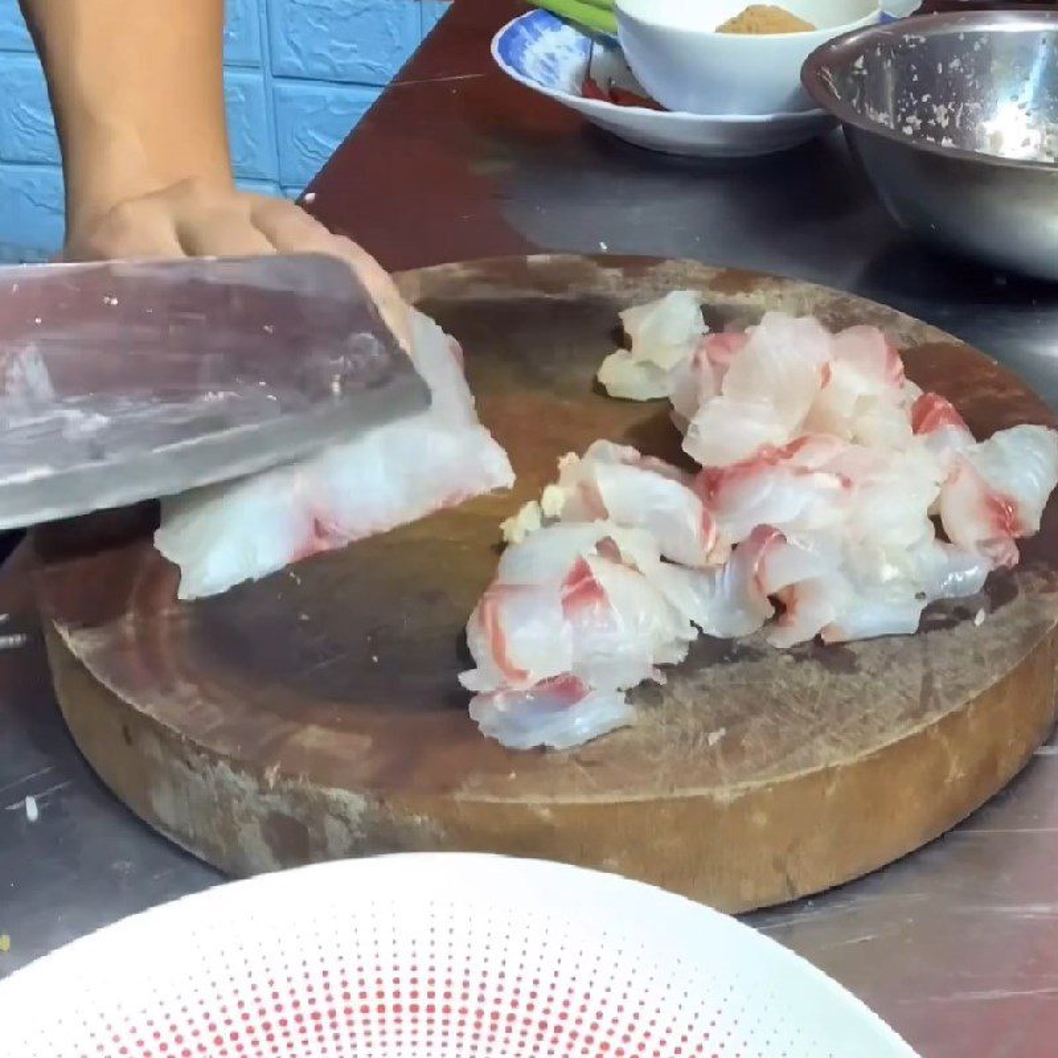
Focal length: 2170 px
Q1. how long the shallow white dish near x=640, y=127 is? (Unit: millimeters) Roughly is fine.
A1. 175

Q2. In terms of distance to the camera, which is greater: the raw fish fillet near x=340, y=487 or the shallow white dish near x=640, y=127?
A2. shallow white dish

